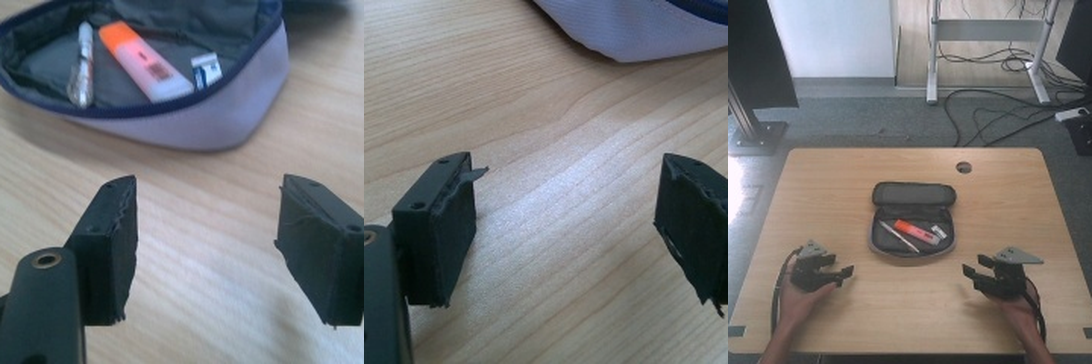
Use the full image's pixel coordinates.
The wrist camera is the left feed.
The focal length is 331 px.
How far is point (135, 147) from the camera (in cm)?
19.9
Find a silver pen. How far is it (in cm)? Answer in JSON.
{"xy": [84, 63], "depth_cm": 24.0}
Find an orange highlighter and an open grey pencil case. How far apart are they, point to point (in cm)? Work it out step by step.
Orange highlighter: pixel (146, 60), depth ≈ 21.8 cm
Open grey pencil case: pixel (194, 112), depth ≈ 15.9 cm
Difference in the image plane ≈ 5.6 cm
Depth difference = 21.8 - 15.9 = 5.9 cm
Straight-line distance = sqrt(difference in the image plane^2 + depth difference^2) = sqrt(5.6^2 + 5.9^2) = 8.1 cm
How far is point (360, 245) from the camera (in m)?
0.069
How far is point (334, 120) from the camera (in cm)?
18.3
